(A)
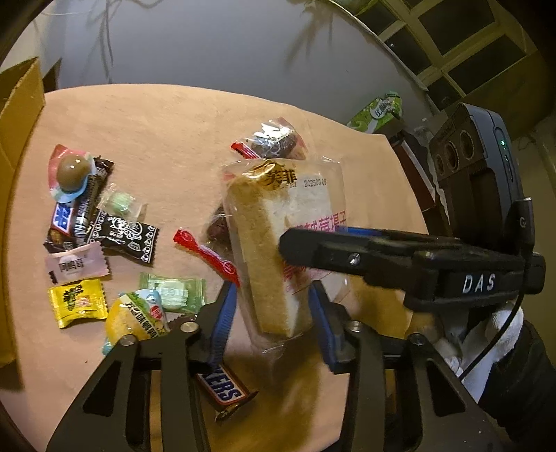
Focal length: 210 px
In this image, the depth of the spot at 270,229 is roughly 10.5cm.
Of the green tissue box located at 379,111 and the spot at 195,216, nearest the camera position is the spot at 195,216.
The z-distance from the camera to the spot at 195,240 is 14.2cm.
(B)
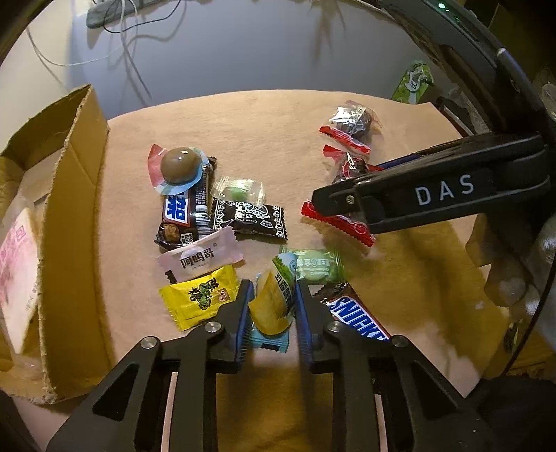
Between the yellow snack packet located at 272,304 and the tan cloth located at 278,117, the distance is 18.1cm.
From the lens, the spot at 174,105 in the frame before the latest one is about 16.9cm away.
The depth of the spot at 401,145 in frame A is 76.5cm.
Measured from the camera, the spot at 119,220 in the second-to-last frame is 11.2cm away.
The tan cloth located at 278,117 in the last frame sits 19.9cm from the camera.
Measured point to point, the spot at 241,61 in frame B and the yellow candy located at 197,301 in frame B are 64.8cm apart.
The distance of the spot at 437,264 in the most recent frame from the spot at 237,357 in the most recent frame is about 18.5cm.
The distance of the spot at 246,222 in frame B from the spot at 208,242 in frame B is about 2.7cm.
